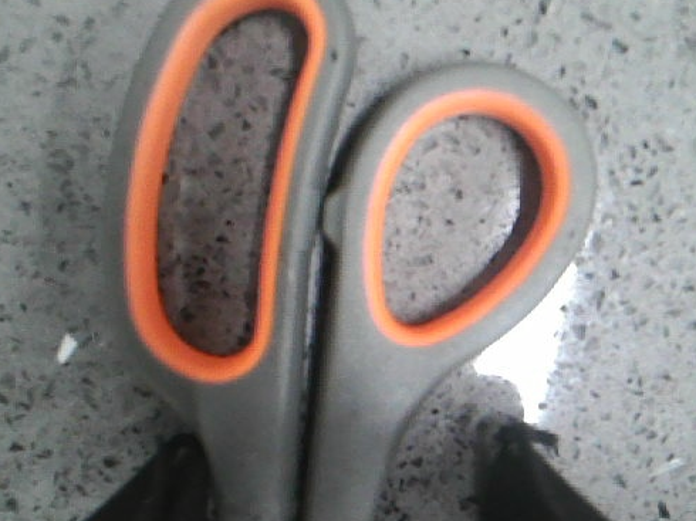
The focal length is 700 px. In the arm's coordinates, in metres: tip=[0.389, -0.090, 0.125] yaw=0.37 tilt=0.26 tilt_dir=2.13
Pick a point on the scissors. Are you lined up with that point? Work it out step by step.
Scissors: pixel (310, 408)
Where the gripper would land: (349, 489)
Error right in the image ≈ -0.007 m
Error up in the image ≈ 0.013 m
Image right, in the arm's axes = (cos(yaw), sin(yaw)) = (cos(0.37), sin(0.37)) = (0.932, 0.362)
Image up, in the arm's axes = (-sin(yaw), cos(yaw)) = (-0.362, 0.932)
Move = error right × image right + error up × image up = -0.007 × (0.932, 0.362) + 0.013 × (-0.362, 0.932) = (-0.011, 0.010) m
Goal = tip + move = (0.389, -0.090) + (-0.011, 0.010) = (0.378, -0.080) m
Distance to move = √((-0.011)² + 0.010²) = 0.015 m
Lined up (within 0.02 m)? 0.015 < 0.02, so yes
